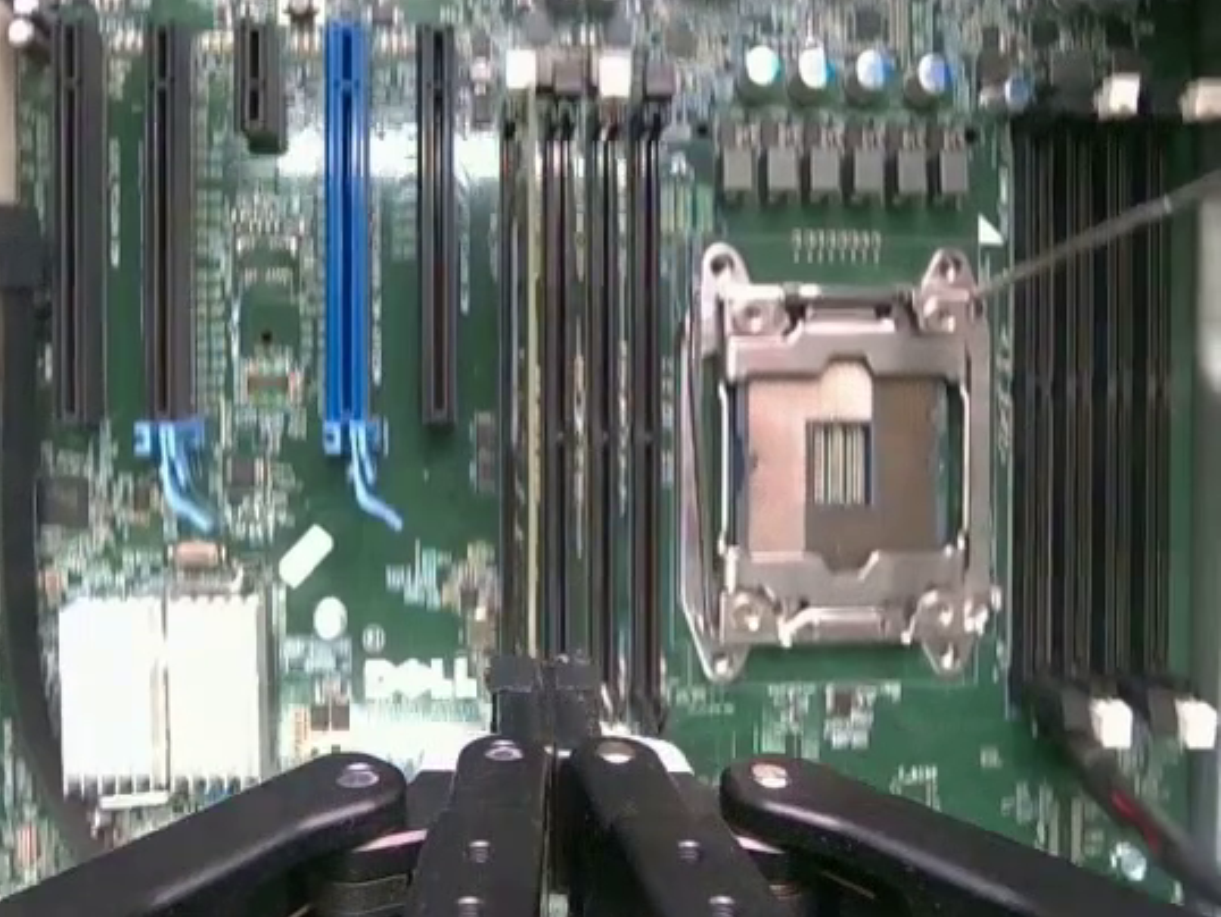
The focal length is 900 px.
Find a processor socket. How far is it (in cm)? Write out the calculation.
Pixel: (836, 405)
Opposite edges: (832, 287), (839, 643)
Apparent size = √((839 - 832)² + (643 - 287)²) = 356 px
Actual size ≈ 8.4 cm
Depth = focal length × actual size / apparent size = 900 × 8.4 / 356 = 21.2 cm
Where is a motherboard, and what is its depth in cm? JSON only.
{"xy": [523, 225], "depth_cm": 20.8}
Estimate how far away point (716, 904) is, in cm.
7.6
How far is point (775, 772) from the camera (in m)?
0.10
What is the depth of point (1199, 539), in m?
0.22
